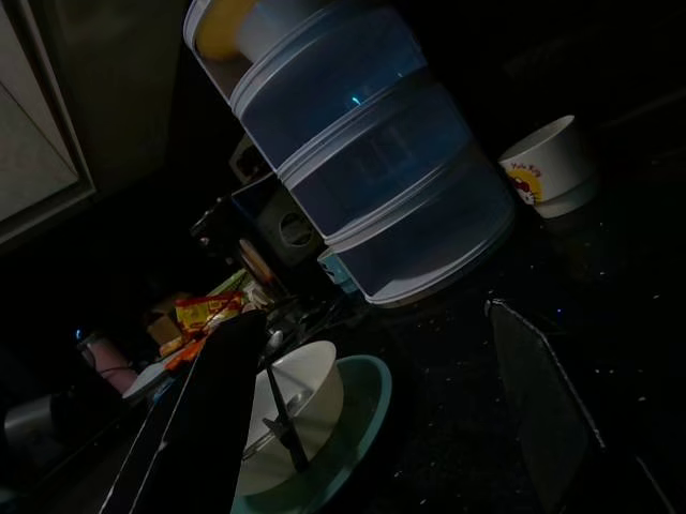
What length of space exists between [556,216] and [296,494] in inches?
15.12

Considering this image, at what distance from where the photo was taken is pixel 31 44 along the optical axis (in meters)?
0.646

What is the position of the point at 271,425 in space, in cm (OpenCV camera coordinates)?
(-5.5, 13.1, 31.4)

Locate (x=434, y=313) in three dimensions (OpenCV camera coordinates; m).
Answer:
(0.096, 0.075, 0.480)

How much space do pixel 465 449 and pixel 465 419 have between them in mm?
26

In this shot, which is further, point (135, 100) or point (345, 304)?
point (135, 100)

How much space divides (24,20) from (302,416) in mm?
660

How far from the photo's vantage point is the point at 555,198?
1.511ft

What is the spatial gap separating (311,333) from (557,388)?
63.0 centimetres

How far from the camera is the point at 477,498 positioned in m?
0.226

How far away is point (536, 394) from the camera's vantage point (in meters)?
0.082

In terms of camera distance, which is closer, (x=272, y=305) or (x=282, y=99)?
(x=282, y=99)

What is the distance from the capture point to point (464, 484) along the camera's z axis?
0.239 meters

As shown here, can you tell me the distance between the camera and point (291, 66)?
18.49 inches

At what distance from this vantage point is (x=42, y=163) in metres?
1.257

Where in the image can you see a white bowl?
[300, 402]

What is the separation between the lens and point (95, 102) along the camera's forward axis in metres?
0.889

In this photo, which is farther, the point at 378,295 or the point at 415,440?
the point at 378,295
